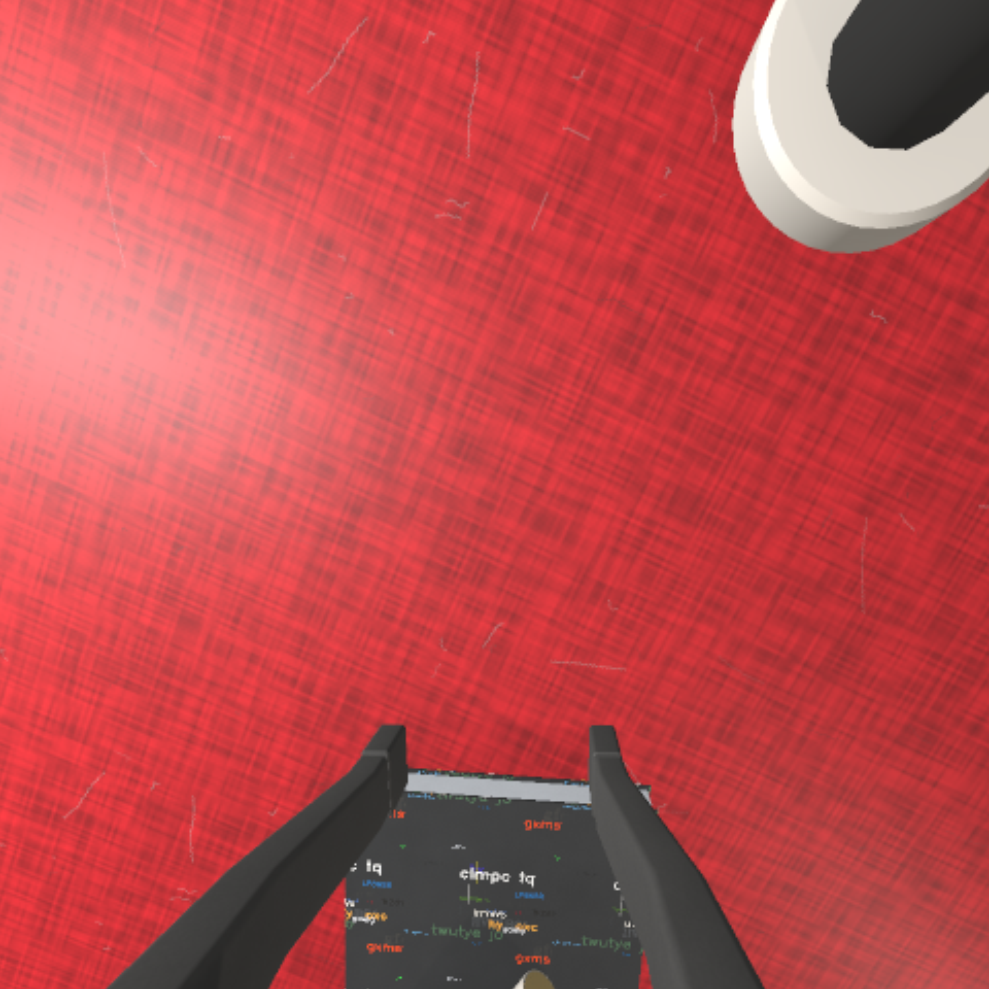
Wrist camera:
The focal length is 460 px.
* **end effector lateral offset to the book:** left: 0.3 inches
* **fingertips to the book along approach axis:** 0.8 inches
* **the spot at 711,450 lateral displacement from the gripper axis:** right: 3.2 inches
* **left/right shift for the spot at 145,466:** left: 5.8 inches
* **remaining gripper advance to the spot at 145,466:** 1.3 inches
* **EE-frame vertical error the book:** down: 3.1 inches
* **the spot at 711,450 along-axis offset from fingertips:** 1.3 inches
